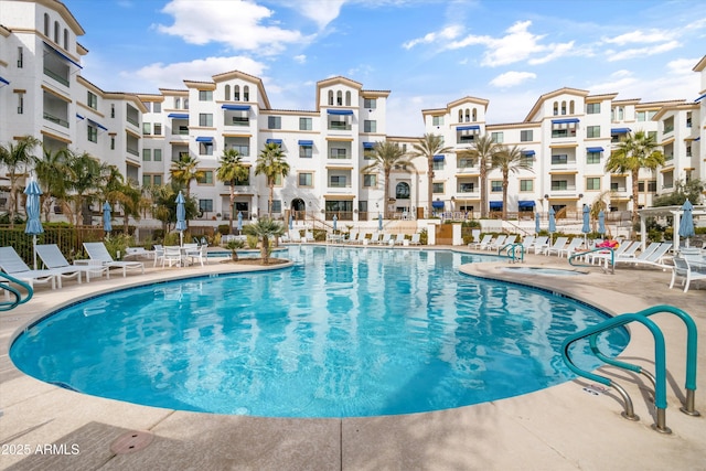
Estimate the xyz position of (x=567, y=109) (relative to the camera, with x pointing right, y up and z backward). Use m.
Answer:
(25.08, 14.70, -42.72)

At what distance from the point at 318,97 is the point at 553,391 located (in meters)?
44.2

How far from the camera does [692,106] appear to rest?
36.7 meters

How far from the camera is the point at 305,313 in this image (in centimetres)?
857

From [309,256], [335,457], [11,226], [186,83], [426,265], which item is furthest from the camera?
[186,83]

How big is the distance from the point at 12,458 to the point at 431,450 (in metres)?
2.95

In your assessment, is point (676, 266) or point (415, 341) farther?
point (676, 266)

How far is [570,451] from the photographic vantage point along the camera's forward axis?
2.60 metres

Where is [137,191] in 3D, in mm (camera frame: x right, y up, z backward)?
(-13847, 2833, -23469)

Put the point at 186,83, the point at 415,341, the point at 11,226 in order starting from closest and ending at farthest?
the point at 415,341 < the point at 11,226 < the point at 186,83

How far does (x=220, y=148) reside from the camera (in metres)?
40.2

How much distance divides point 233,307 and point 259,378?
4318 millimetres

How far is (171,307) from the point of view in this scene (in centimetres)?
904

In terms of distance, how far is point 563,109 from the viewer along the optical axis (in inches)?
1689

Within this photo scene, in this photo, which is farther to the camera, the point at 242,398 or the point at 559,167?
the point at 559,167

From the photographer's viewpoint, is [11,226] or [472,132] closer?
[11,226]

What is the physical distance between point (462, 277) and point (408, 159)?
31.4m

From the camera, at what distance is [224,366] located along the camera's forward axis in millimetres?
5582

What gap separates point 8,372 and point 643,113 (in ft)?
189

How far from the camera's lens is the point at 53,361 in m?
5.55

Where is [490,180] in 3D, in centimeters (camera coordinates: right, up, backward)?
(1699, 682, -4522)

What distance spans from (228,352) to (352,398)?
258cm

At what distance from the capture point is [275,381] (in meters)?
5.10
